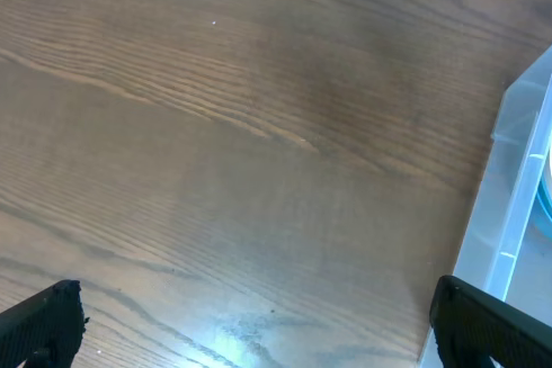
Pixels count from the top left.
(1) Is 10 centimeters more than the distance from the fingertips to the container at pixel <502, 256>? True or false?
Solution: false
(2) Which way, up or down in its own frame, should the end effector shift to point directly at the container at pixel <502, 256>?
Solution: down
